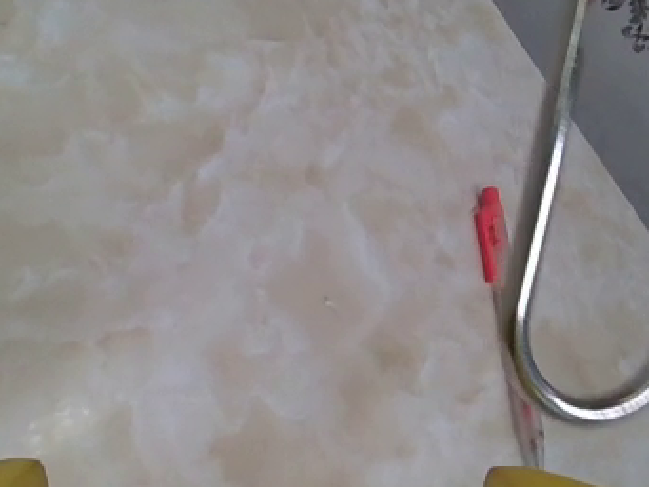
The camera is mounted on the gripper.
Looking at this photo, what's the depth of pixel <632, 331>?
44.2 centimeters
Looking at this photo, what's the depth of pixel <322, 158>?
33.2 centimeters
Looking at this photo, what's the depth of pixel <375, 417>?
29.0 centimeters
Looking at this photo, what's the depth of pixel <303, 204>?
31.2 centimeters
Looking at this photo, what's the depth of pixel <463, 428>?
31.9 centimeters
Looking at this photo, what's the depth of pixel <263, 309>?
27.6 centimeters
